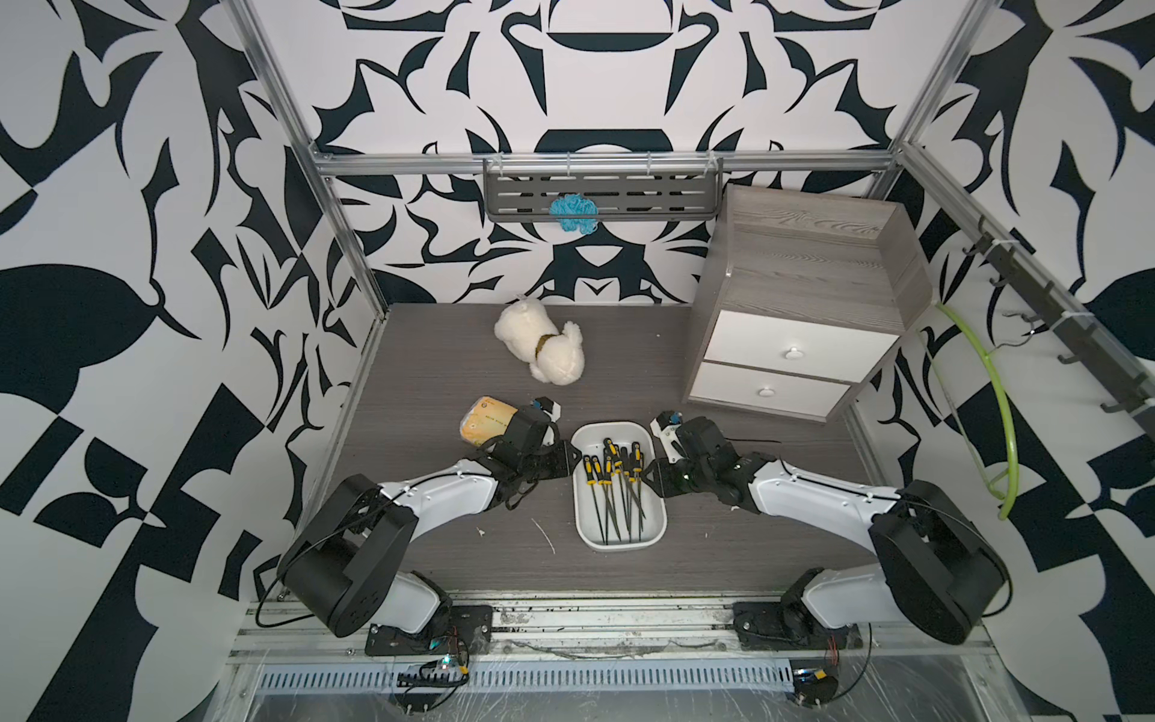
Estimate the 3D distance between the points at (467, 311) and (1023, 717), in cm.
130.3
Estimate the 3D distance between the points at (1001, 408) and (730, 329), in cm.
39.4
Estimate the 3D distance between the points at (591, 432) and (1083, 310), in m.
0.754
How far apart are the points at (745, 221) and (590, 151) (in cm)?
34.9
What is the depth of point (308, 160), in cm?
91.5
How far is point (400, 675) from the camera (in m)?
0.726
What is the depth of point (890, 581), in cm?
46.2
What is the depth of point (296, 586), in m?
0.436
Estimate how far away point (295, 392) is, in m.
0.912
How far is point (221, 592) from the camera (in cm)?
71.0
